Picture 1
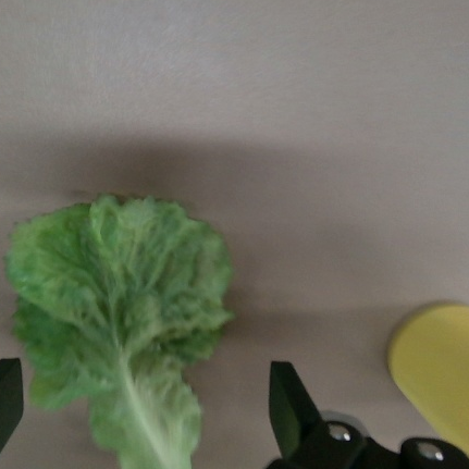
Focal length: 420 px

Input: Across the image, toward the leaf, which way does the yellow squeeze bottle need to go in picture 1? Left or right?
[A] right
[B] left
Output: B
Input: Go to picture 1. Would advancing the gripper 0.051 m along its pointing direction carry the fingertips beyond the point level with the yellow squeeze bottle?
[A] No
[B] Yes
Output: B
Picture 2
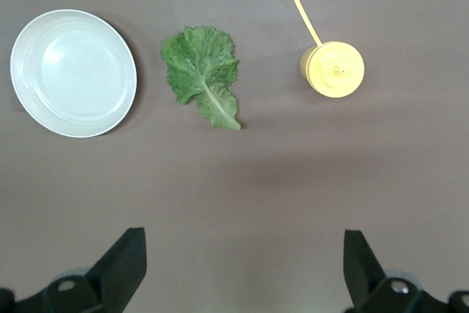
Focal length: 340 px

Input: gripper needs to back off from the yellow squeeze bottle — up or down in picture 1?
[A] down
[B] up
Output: B
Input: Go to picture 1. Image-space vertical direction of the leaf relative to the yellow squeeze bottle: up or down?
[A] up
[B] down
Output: A
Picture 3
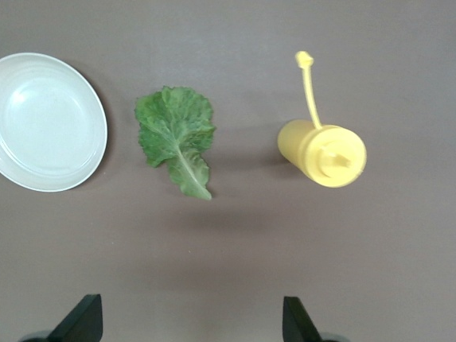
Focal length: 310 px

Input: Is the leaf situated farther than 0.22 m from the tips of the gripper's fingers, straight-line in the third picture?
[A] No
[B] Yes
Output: B
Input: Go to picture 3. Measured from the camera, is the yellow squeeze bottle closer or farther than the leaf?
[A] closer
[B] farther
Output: A
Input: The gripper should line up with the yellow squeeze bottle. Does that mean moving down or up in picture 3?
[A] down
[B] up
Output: B
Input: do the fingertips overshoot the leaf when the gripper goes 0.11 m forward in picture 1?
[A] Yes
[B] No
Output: A
